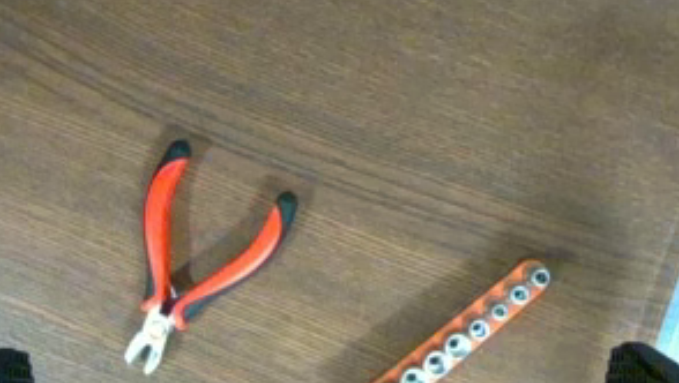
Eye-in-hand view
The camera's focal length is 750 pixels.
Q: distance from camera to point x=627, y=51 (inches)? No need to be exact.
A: about 15in
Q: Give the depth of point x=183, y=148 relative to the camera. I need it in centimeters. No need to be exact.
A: about 37cm
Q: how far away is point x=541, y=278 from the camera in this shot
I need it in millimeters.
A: about 375mm
